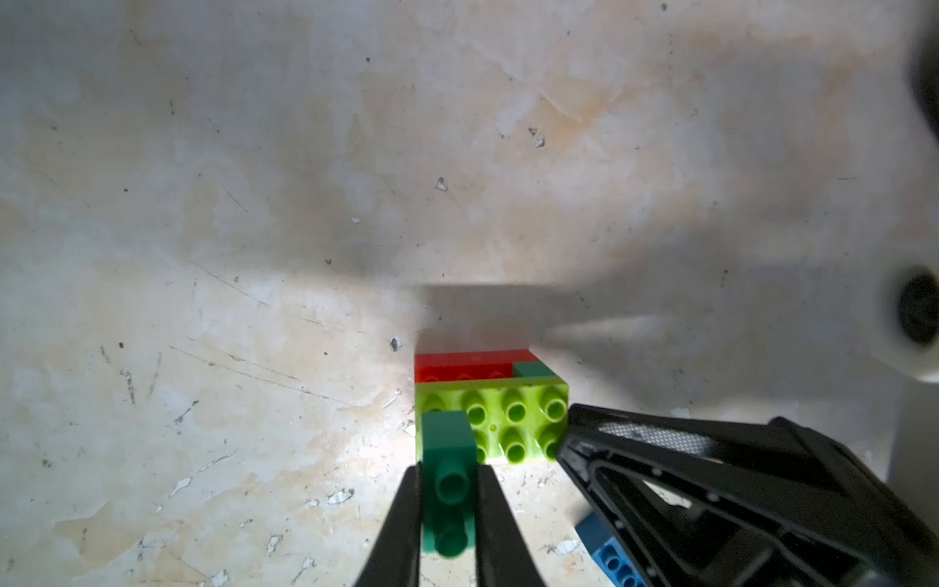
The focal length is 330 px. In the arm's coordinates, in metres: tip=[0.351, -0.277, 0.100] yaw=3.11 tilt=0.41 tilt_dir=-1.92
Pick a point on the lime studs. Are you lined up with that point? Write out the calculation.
Lime studs: at (514, 416)
Where the gripper would land: (433, 379)
Error right in the image ≈ 0.029 m
Error up in the image ≈ 0.001 m
Image right, in the arm's axes = (cos(yaw), sin(yaw)) = (cos(3.11), sin(3.11)) = (-1.000, 0.032)
Image up, in the arm's axes = (-sin(yaw), cos(yaw)) = (-0.032, -1.000)
Move = error right × image right + error up × image up = 0.029 × (-1.000, 0.032) + 0.001 × (-0.032, -1.000) = (-0.029, 0.000) m
New position = tip + move = (0.351, -0.277) + (-0.029, 0.000) = (0.322, -0.277) m
Distance to move = √((-0.029)² + 0.000²) = 0.029 m
Lined up (within 0.02 m)? 0.029 ≥ 0.02, so no
